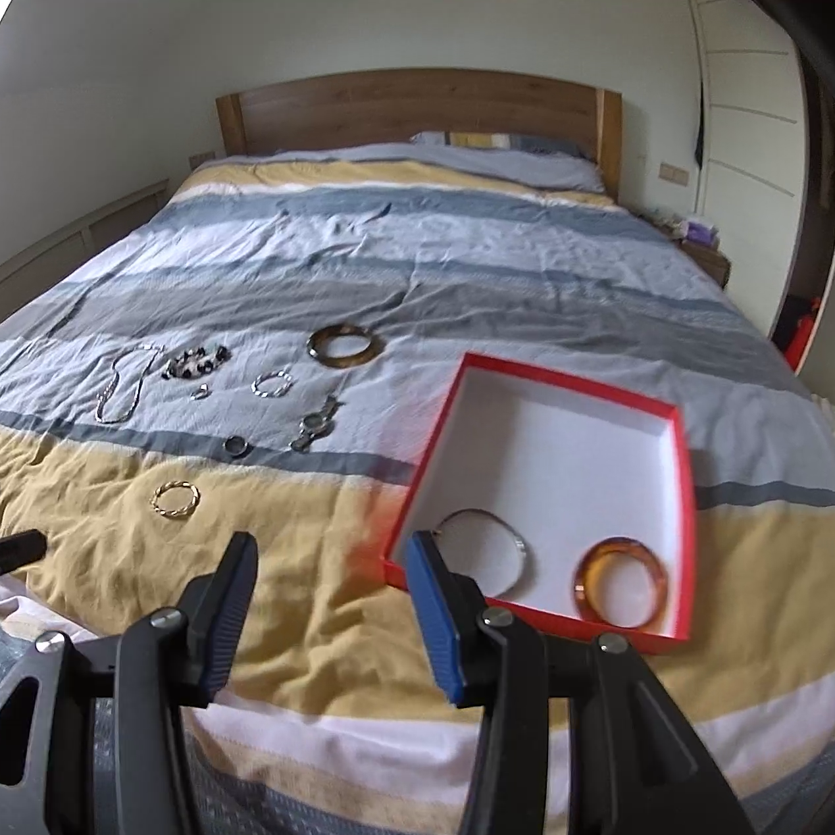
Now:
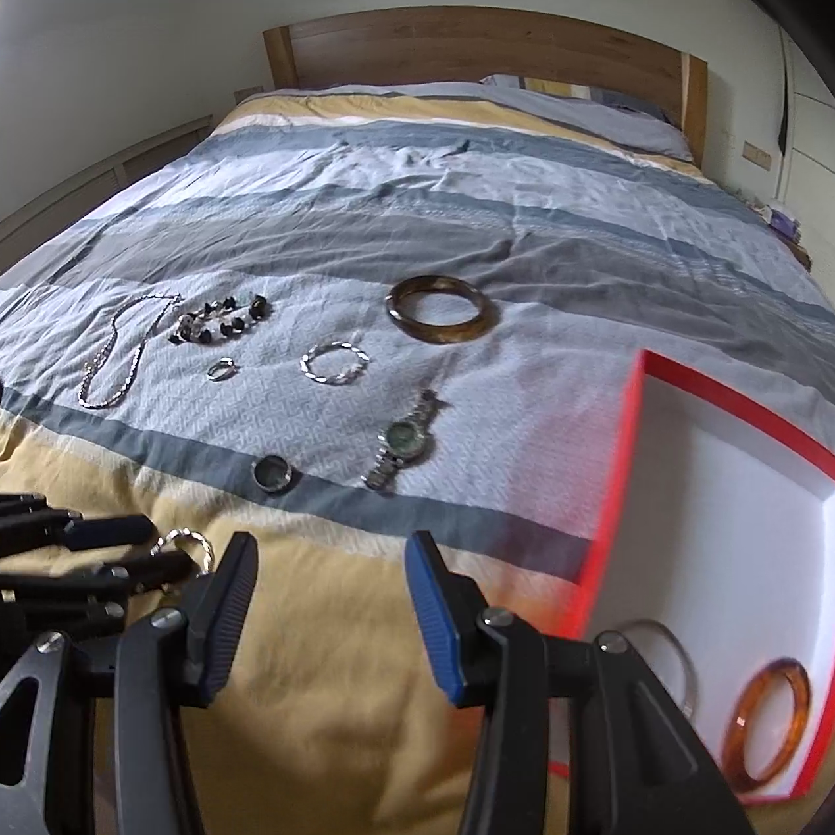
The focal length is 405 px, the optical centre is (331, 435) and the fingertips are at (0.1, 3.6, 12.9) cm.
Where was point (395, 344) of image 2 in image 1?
[312, 370]
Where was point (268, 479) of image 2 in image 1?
[233, 449]
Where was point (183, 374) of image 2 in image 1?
[173, 397]
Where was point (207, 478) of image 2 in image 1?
[195, 453]
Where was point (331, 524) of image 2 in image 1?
[272, 470]
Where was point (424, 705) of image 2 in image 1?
[329, 554]
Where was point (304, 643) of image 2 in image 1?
[259, 530]
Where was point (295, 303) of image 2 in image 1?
[247, 349]
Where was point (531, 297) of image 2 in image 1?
[409, 331]
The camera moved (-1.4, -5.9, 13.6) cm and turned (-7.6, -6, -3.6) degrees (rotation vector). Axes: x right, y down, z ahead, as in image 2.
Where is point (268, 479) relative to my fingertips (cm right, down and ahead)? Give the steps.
Same point in image 1: (233, 449)
Lens distortion: small
With the camera's turn undone = (233, 449) rotated by (7.6, 6, 3.6) degrees = (278, 391)
Disparity in y = 391 - 479 = -88 px
Pixels from centre = 391 - 435 = -44 px
Depth = (focal length × move down - pixels from centre × move ahead) / disparity = (405 × (-5.9) - (-44) × 13.6) / (-88) = (-2389.5 - (-598.4)) / (-88) = -1791.1 / (-88) = 20.4 cm
Right of the camera = (x - centre x) × depth / focal length = (268 - 331) × 20.4 / 405 = -3.2 cm
Down from the camera = (y - centre y) × depth / focal length = (479 - 435) × 20.4 / 405 = 2.2 cm
From the fingertips = (right, down, depth) - fingertips = (-3.2, 2.2, 20.4) - (0.1, 3.6, 12.9) = (-3.3, -1.4, 7.5) cm
Would closing now pinch that exact spot? no
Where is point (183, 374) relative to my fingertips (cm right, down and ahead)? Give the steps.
Same point in image 1: (173, 397)
Lens distortion: too large to triangulate
Estimated depth ≈ 27.3 cm
Right of the camera ≈ -10.6 cm
Down from the camera ≈ -4.4 cm
From the fingertips = (right, down, depth) - fingertips = (-10.6, -4.4, 27.3) - (0.1, 3.6, 12.9) = (-10.7, -8.0, 14.4) cm
Would closing now pinch that exact spot? no
